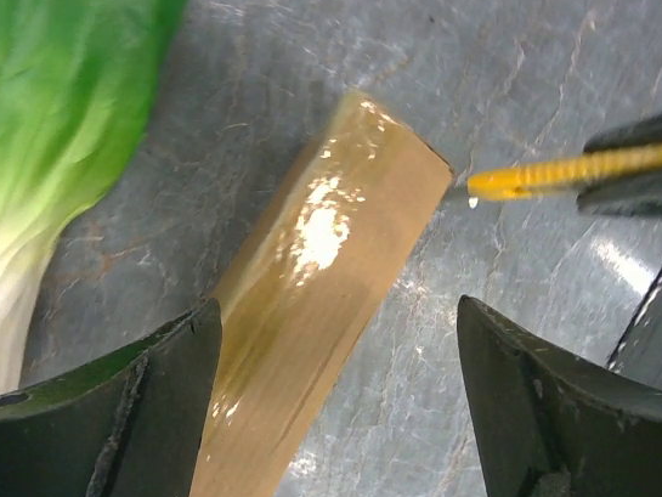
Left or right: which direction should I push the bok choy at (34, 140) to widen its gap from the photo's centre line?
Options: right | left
left
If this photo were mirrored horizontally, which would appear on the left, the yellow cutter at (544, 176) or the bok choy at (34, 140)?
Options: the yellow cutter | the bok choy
the yellow cutter
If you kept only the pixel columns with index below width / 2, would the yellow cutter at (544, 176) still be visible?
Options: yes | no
no
